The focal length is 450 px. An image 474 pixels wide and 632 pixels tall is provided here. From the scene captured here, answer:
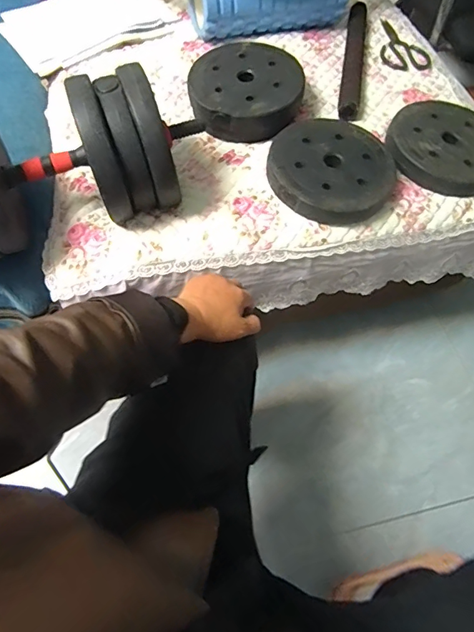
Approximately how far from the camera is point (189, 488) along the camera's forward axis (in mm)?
461

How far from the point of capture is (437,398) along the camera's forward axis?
1.052 m

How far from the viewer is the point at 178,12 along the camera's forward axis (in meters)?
0.982

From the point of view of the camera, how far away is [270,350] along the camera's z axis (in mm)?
1044

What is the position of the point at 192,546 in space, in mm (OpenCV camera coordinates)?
(-37, 189, 379)

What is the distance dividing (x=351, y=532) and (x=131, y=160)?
781 millimetres

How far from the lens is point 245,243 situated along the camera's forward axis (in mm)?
703

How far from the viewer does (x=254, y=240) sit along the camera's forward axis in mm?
710

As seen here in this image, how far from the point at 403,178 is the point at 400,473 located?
59.6 centimetres

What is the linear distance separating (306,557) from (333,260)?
0.558m

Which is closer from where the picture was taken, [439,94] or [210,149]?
[210,149]

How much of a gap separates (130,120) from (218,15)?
466 mm

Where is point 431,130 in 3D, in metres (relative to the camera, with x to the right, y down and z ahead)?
(0.360, -0.344, 0.818)

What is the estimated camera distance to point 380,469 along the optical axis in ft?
3.143

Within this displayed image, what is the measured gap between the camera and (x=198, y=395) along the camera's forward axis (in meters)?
0.523

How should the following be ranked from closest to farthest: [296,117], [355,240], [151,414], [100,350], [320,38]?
[100,350]
[151,414]
[355,240]
[296,117]
[320,38]

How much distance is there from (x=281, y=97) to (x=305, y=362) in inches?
22.65

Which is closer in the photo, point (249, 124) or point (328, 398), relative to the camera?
point (249, 124)

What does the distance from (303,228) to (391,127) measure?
0.309 m

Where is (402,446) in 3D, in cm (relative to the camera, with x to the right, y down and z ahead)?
(35.1, 27.5, 98.6)

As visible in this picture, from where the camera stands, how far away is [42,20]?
926mm

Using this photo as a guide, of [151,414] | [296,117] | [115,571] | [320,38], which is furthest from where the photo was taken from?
[320,38]

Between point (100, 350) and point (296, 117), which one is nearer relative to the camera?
point (100, 350)
